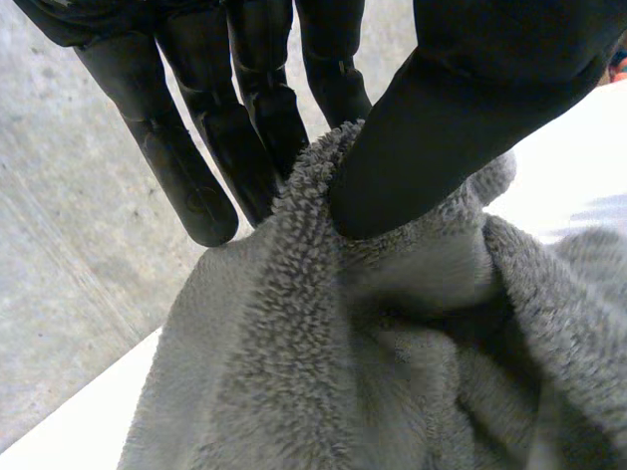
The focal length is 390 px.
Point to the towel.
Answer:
(325, 396)

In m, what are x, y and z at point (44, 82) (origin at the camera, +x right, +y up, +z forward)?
(-0.336, 0.191, 0.488)

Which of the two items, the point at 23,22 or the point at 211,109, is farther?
the point at 23,22

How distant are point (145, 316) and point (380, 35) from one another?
0.772 m

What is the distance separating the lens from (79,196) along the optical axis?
50.7 centimetres

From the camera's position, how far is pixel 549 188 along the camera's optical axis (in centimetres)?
37.2

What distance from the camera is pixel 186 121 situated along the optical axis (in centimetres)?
60.2

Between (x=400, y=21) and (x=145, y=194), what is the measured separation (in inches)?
29.20

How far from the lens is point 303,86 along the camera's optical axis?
0.749 m

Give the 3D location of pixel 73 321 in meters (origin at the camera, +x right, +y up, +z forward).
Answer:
(-0.308, -0.111, 0.498)

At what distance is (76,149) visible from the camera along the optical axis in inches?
19.98

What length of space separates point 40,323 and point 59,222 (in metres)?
0.126

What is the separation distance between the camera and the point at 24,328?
1.530 ft

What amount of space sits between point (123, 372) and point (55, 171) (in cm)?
26.7

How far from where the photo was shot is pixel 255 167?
132 mm

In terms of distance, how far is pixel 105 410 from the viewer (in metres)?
0.417

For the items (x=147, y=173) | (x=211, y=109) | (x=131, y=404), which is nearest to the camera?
(x=211, y=109)

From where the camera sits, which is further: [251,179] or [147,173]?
[147,173]
